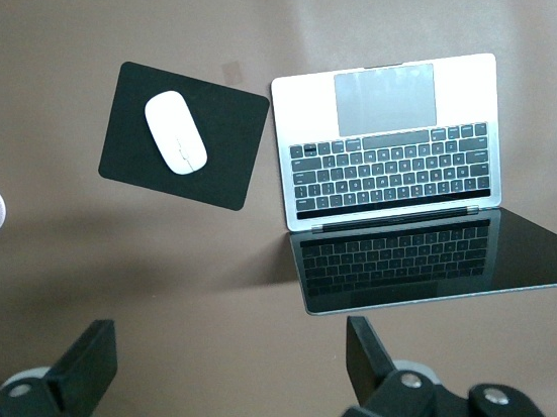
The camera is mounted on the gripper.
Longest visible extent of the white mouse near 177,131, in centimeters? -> Approximately 11.2 cm
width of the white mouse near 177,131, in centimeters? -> Approximately 5.7 cm
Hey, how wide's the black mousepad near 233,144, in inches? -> Approximately 8.1 in
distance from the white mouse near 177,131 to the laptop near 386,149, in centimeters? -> Approximately 28.3 cm
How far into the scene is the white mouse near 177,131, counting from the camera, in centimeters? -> Approximately 51.3 cm
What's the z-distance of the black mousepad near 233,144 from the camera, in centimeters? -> Approximately 53.7 cm
